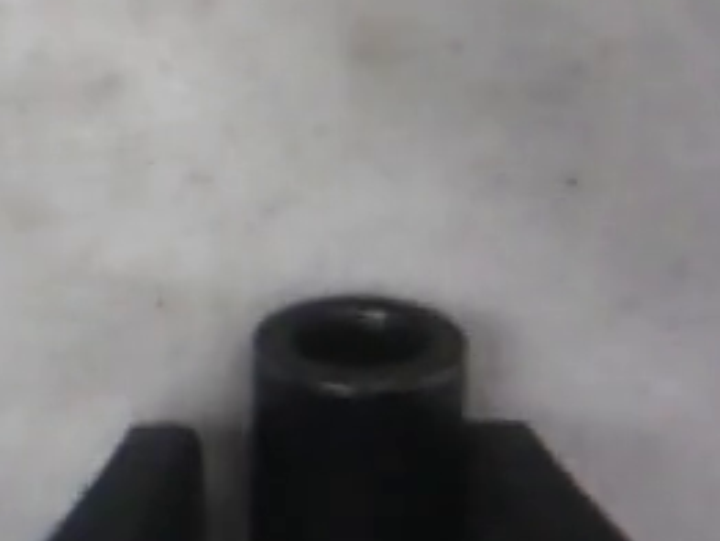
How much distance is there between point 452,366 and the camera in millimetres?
110

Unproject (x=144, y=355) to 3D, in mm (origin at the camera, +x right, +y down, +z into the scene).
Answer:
(-19, 8, 120)

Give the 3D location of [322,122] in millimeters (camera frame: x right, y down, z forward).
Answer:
(-3, -13, 114)

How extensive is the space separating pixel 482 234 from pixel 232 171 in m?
0.023

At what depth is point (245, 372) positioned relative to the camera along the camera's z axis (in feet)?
0.401

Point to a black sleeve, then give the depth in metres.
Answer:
(358, 539), 0.111 metres

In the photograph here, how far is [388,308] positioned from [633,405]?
27 millimetres

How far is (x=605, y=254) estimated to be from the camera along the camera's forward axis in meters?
0.121

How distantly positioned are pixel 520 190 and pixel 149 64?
1.34 inches

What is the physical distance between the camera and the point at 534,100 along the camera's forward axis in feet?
0.378

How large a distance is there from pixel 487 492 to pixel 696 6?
44 mm

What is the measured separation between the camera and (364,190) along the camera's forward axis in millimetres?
117

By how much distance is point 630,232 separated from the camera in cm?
12.1

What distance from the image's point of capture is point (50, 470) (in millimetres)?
124

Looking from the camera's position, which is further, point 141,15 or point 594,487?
point 594,487

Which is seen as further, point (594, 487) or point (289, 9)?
point (594, 487)

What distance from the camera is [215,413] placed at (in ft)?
0.404
